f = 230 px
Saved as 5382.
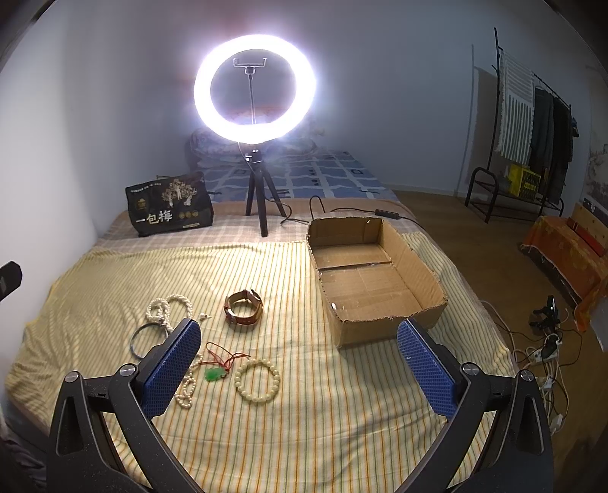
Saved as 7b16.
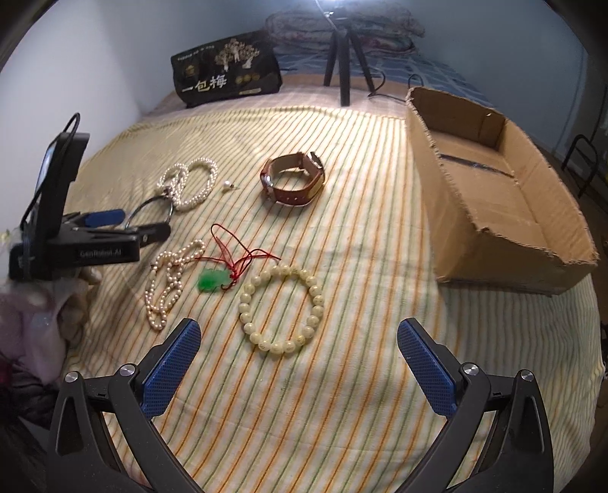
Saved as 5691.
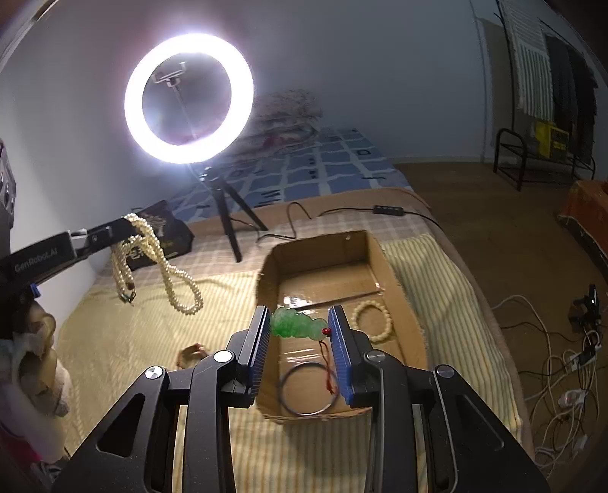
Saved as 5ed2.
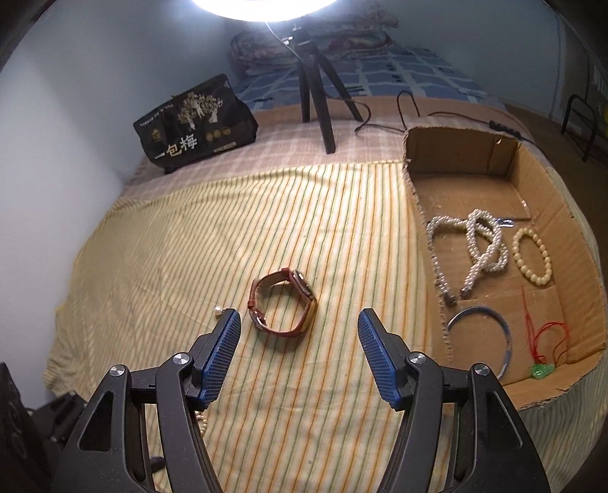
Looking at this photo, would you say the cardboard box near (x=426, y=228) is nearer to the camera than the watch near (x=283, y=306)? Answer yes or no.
yes
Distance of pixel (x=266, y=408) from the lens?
Measured from the camera, pixel (x=266, y=408) is 158 mm away.
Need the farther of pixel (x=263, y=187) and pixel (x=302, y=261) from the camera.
In this photo, of pixel (x=263, y=187) and pixel (x=302, y=261), the more distant one is pixel (x=263, y=187).
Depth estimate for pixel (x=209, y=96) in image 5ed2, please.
The z-distance from the camera to pixel (x=209, y=96) in image 5ed2 is 322 mm.
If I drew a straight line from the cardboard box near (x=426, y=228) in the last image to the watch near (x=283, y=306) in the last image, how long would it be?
Going straight from the cardboard box near (x=426, y=228) in the last image to the watch near (x=283, y=306) in the last image covers 134 mm.
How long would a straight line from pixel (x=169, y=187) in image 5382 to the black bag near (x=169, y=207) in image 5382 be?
The distance separating pixel (x=169, y=187) in image 5382 and the black bag near (x=169, y=207) in image 5382 is roughly 53 mm.
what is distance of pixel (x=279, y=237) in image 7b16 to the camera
Relative to the camera, pixel (x=279, y=237) in image 7b16 sits at a depth of 183 mm.
